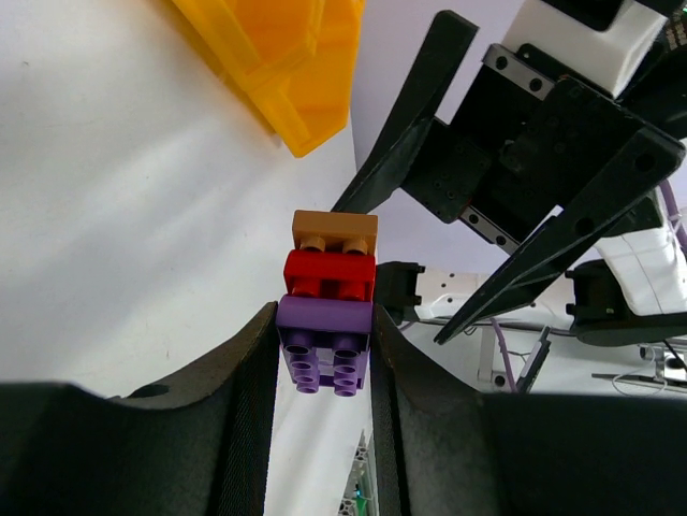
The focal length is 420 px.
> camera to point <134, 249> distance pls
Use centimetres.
About 29 cm.
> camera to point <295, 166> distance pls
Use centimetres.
About 53 cm.
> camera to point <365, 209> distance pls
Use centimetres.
About 23 cm.
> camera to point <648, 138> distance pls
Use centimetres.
About 16 cm.
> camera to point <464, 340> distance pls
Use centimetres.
About 102 cm.
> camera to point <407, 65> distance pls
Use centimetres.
About 70 cm.
